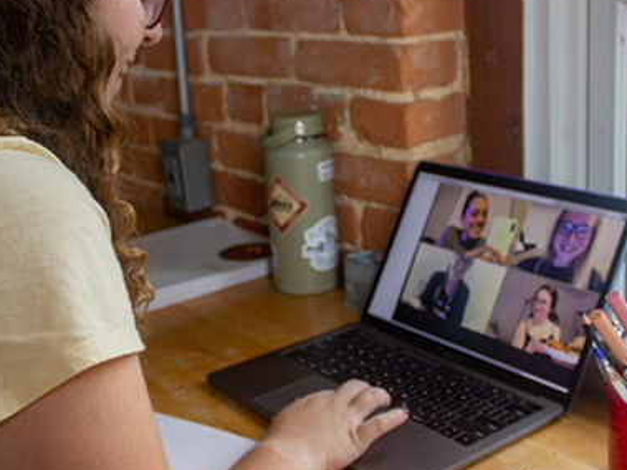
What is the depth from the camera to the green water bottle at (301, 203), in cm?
144.0
